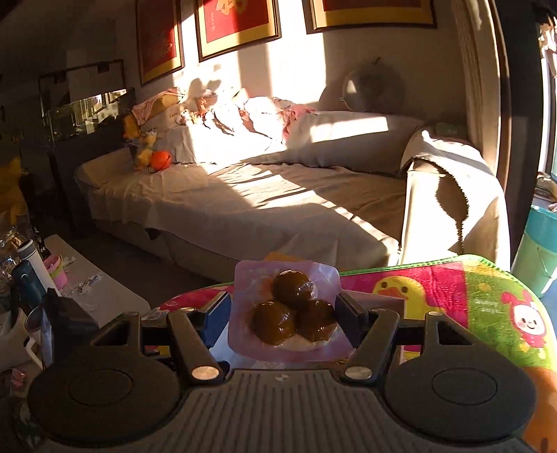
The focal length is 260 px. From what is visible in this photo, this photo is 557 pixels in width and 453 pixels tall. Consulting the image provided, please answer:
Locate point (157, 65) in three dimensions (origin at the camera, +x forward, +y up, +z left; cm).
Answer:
(178.0, 152.3, 111.1)

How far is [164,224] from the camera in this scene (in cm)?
115.8

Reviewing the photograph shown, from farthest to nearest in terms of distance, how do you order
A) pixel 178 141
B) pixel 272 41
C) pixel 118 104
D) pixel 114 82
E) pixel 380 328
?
pixel 118 104 → pixel 114 82 → pixel 178 141 → pixel 272 41 → pixel 380 328

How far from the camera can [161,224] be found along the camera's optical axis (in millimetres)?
1165

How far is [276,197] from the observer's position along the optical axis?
961 millimetres

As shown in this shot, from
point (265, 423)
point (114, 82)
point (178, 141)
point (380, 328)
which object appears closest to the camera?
point (265, 423)

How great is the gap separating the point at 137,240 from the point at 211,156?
741mm

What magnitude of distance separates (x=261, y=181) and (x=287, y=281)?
3.362 ft

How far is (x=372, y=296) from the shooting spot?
289mm

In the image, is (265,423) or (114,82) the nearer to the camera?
(265,423)

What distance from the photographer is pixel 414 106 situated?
1075mm

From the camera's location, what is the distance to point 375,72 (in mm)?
1088

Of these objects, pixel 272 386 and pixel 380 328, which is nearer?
pixel 272 386

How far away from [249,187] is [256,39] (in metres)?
1.070

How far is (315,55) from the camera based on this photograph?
4.087 ft

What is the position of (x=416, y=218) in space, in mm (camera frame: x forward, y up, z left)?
(590, 42, -337)

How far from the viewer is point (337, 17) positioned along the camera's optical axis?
1.045 metres

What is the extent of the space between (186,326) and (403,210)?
2.749 ft

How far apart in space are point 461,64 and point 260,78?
4.015 ft

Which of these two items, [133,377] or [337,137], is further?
[337,137]

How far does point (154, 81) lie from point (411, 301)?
2.584 m

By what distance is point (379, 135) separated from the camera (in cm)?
108.2

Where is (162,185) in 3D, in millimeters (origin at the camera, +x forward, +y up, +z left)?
(1351, 282, 675)
